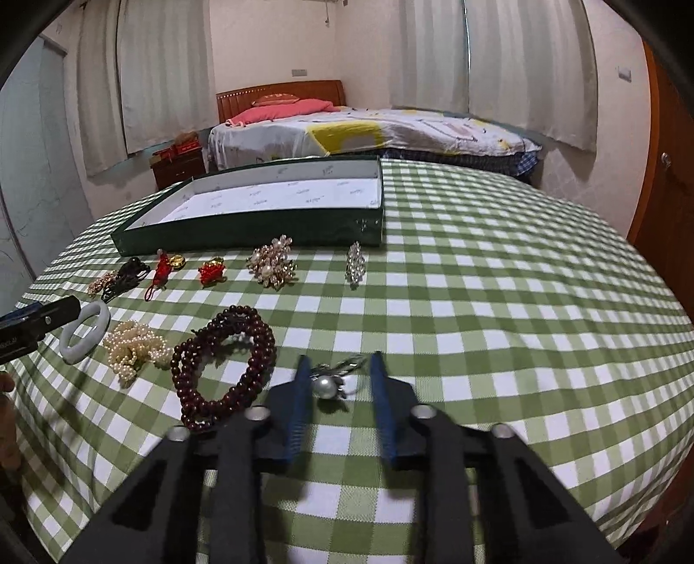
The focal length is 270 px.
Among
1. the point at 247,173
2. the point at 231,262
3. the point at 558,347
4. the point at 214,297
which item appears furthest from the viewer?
the point at 247,173

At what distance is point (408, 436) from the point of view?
0.070 meters

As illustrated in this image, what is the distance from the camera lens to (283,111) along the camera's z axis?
69.50 inches

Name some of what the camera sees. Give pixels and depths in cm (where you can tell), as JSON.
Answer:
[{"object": "pearl brooch", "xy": [273, 260], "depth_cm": 18.9}, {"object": "checked table", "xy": [521, 304], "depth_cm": 15.6}, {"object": "dark red bead bracelet", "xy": [260, 343]}]

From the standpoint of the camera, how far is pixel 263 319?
0.164 meters

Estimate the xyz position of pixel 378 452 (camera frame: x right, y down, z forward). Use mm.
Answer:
(17, 65, 97)

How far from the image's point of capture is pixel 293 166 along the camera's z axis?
373mm

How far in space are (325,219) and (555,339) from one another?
192mm

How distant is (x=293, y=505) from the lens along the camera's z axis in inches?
3.11

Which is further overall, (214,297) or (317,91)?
(317,91)

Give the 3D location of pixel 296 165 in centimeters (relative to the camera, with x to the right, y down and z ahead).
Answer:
(-6.4, -20.4, 37.1)

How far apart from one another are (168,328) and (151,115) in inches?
101.26

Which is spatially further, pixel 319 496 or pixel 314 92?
pixel 314 92

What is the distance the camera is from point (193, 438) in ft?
0.209

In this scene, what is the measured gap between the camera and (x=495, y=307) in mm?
156

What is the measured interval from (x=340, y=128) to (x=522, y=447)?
72.0 cm

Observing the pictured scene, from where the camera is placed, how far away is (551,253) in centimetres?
20.6

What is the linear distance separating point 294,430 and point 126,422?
0.115 meters
